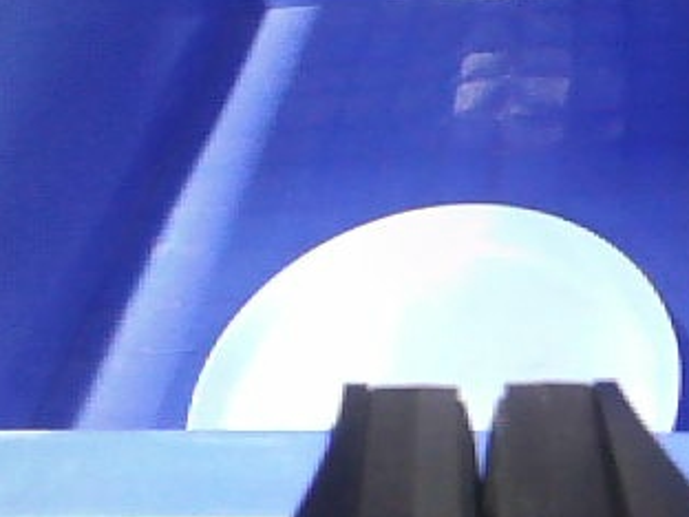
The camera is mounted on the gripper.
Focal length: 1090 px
So which is further, point (142, 162) or the pale plate at (431, 323)? Answer in a sentence.
=> From the camera's viewpoint, the farther of point (142, 162) and the pale plate at (431, 323) is point (142, 162).
the camera and point (630, 356) more than 20 centimetres apart? (Y/N)
=> Y
what's the real distance the pale plate at (431, 323) to point (473, 456)
Answer in a sentence.
=> The segment joining the pale plate at (431, 323) and point (473, 456) has a length of 34.9 centimetres.
i need the depth for point (471, 451)
Answer in a sentence.
=> Point (471, 451) is at a depth of 10.0 centimetres.
